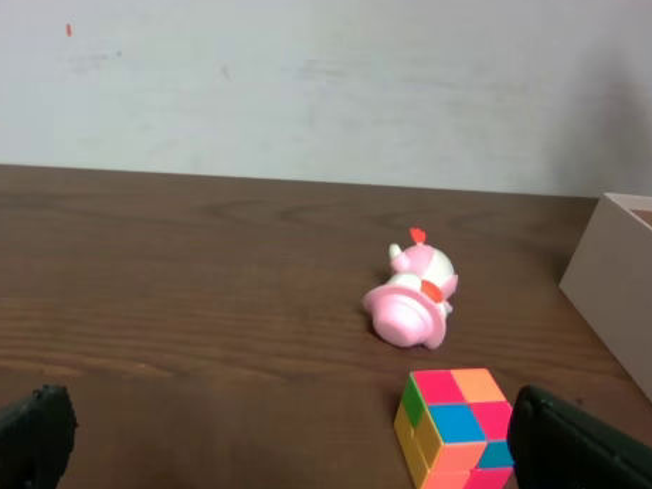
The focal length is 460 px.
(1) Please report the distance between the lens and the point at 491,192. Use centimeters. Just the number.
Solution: 66.7
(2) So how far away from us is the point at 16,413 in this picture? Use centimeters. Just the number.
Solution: 7.5
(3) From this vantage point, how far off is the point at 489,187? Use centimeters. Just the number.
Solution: 66.3
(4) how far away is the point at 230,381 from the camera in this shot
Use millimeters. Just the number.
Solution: 311
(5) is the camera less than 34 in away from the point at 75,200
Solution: yes
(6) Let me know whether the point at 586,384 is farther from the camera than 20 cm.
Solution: yes
